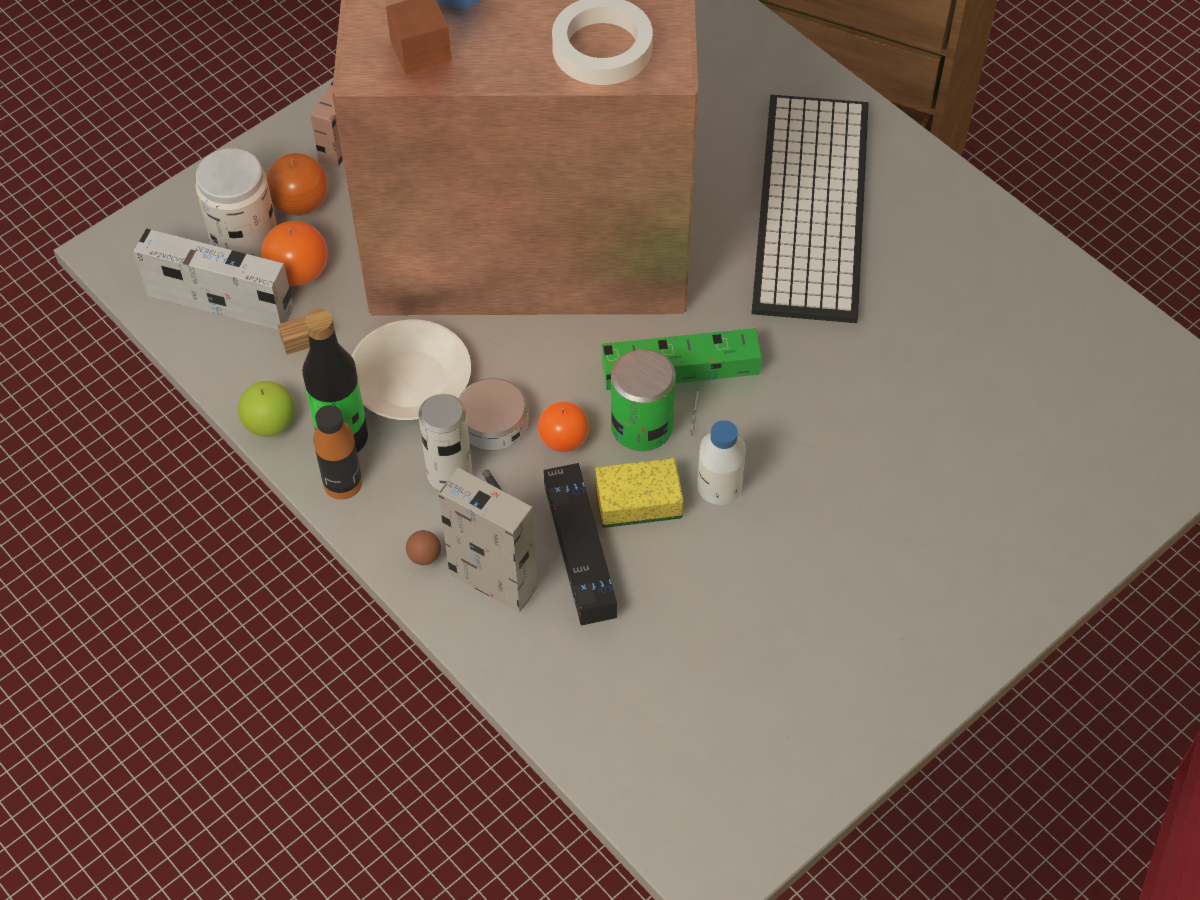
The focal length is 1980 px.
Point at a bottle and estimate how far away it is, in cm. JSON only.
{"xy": [721, 464], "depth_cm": 222.4}
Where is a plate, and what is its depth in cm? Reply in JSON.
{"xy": [409, 367], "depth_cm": 239.5}
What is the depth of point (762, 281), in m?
2.448
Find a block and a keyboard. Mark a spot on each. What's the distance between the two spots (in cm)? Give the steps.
Block: at (418, 34), depth ≈ 209.3 cm
Keyboard: at (811, 210), depth ≈ 251.4 cm
Offset across the image ≈ 48.0 cm
Depth offset = 251.4 - 209.3 = 42.1 cm
Total distance = sqrt(offset across the image^2 + depth offset^2) = sqrt(48.0^2 + 42.1^2) = 63.8 cm
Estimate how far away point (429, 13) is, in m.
2.110
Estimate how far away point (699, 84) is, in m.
2.651
